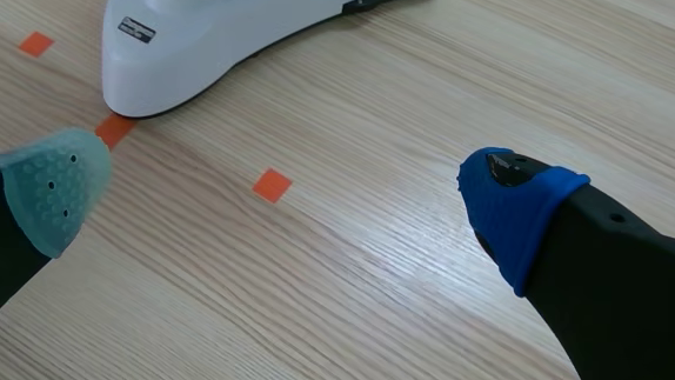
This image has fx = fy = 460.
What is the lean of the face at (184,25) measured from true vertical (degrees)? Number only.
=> 61
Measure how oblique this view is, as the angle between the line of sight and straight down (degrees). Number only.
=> 25
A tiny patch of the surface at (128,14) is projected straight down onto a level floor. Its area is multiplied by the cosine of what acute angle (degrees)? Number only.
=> 21
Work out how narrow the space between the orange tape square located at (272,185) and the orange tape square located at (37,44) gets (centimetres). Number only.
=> 19.6
